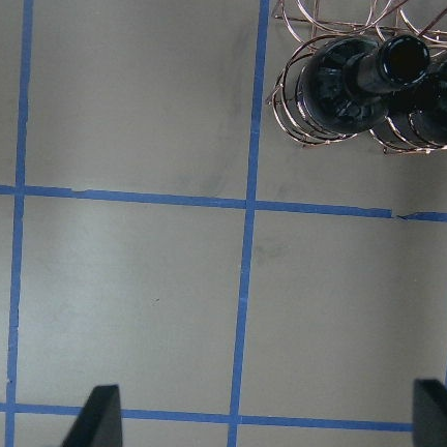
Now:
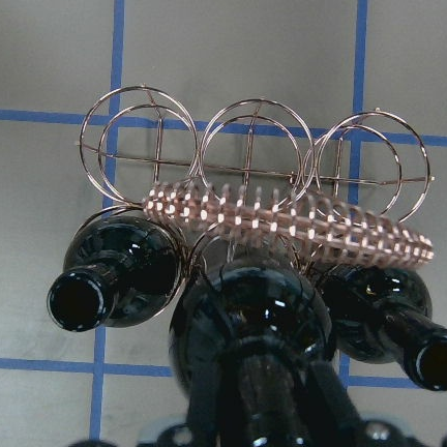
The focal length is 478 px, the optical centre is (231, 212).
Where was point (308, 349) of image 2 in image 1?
moved
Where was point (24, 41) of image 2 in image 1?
out of view
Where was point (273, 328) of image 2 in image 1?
moved
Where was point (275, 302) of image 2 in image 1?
moved
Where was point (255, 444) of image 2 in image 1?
moved
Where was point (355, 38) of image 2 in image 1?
out of view
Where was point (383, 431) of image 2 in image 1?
on the gripper
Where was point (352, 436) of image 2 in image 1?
on the gripper
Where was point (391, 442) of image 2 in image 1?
on the gripper
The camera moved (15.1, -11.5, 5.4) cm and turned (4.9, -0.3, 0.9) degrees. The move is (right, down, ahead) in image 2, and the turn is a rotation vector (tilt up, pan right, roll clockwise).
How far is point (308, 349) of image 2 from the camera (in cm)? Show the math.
Match in image 1: it moved, so can't triangulate
Estimated depth ≈ 18.2 cm
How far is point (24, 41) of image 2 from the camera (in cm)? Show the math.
Match in image 1: out of view, so can't triangulate
Estimated depth ≈ 46.1 cm
